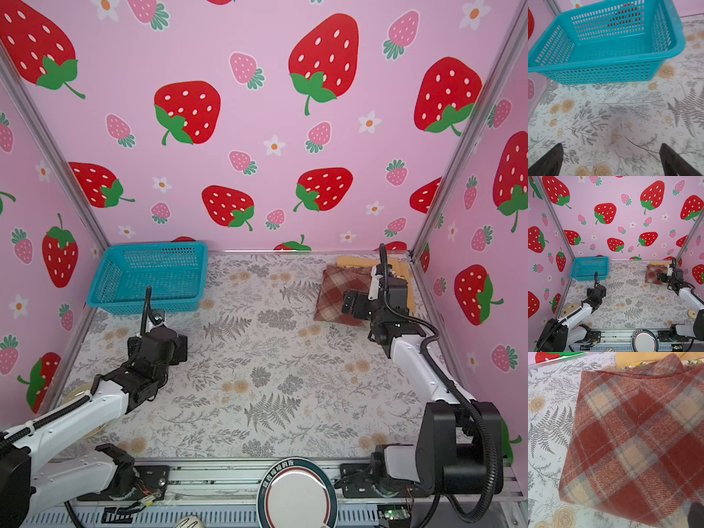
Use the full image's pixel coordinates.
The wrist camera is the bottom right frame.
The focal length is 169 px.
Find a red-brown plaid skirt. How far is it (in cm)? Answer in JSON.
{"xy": [656, 441], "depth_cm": 21.7}
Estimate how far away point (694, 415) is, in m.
0.211
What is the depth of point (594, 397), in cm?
26.3
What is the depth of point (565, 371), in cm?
41.3
